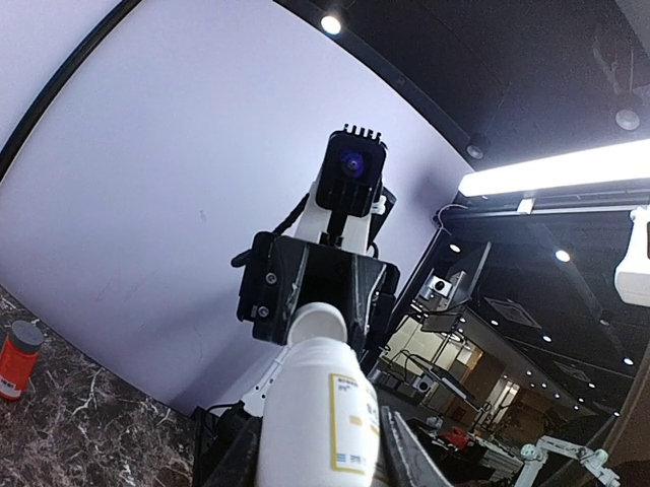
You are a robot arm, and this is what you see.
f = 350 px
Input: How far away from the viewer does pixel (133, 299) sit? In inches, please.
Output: 27.2 inches
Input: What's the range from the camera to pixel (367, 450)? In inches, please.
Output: 2.7 inches
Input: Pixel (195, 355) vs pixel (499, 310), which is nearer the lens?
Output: Pixel (195, 355)
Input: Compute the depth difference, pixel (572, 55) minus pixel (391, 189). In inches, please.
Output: 37.4 inches
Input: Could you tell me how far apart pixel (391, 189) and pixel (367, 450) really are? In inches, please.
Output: 32.1 inches
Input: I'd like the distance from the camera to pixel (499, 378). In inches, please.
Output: 186.7 inches
